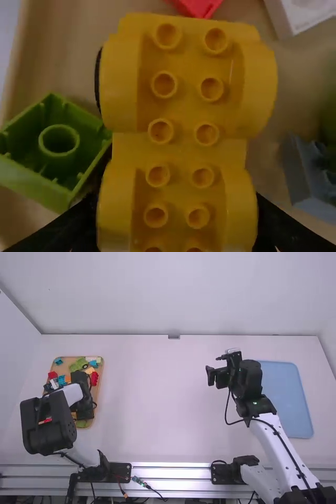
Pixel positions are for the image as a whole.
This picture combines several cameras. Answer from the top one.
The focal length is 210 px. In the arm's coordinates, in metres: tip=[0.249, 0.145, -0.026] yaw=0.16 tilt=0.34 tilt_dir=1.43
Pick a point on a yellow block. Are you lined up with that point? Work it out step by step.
Yellow block: pixel (183, 112)
Going straight down, the gripper lands at: (173, 202)
Gap right in the picture ≈ 0.001 m
Gap up in the picture ≈ 0.042 m
Picture right, in the arm's axes = (cos(yaw), sin(yaw)) = (cos(0.16), sin(0.16)) = (0.987, 0.159)
Picture up, in the arm's axes = (-sin(yaw), cos(yaw)) = (-0.159, 0.987)
Move = gap right × picture right + gap up × picture up = 0.001 × (0.987, 0.159) + 0.042 × (-0.159, 0.987) = (-0.006, 0.042) m
Goal = tip + move = (0.249, 0.145) + (-0.006, 0.042) = (0.243, 0.187) m
Distance to move = √((-0.006)² + 0.042²) = 0.042 m
Lined up (within 0.02 m)? 0.042 ≥ 0.02, so no
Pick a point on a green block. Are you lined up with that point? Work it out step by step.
Green block: pixel (32, 184)
Going straight down, the gripper lands at: (173, 202)
Gap right in the picture ≈ -0.053 m
Gap up in the picture ≈ 0.017 m
Picture right, in the arm's axes = (cos(yaw), sin(yaw)) = (cos(0.16), sin(0.16)) = (0.987, 0.159)
Picture up, in the arm's axes = (-sin(yaw), cos(yaw)) = (-0.159, 0.987)
Move = gap right × picture right + gap up × picture up = -0.053 × (0.987, 0.159) + 0.017 × (-0.159, 0.987) = (-0.055, 0.008) m
Goal = tip + move = (0.249, 0.145) + (-0.055, 0.008) = (0.194, 0.153) m
Distance to move = √((-0.055)² + 0.008²) = 0.056 m
Lined up (within 0.02 m)? 0.056 ≥ 0.02, so no
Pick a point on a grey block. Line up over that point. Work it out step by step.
Grey block: pixel (307, 178)
Going straight down, the gripper lands at: (173, 202)
Gap right in the picture ≈ 0.051 m
Gap up in the picture ≈ 0.016 m
Picture right, in the arm's axes = (cos(yaw), sin(yaw)) = (cos(0.16), sin(0.16)) = (0.987, 0.159)
Picture up, in the arm's axes = (-sin(yaw), cos(yaw)) = (-0.159, 0.987)
Move = gap right × picture right + gap up × picture up = 0.051 × (0.987, 0.159) + 0.016 × (-0.159, 0.987) = (0.048, 0.024) m
Goal = tip + move = (0.249, 0.145) + (0.048, 0.024) = (0.297, 0.169) m
Distance to move = √(0.048² + 0.024²) = 0.054 m
Lined up to begin with (within 0.02 m)? 0.054 ≥ 0.02, so no
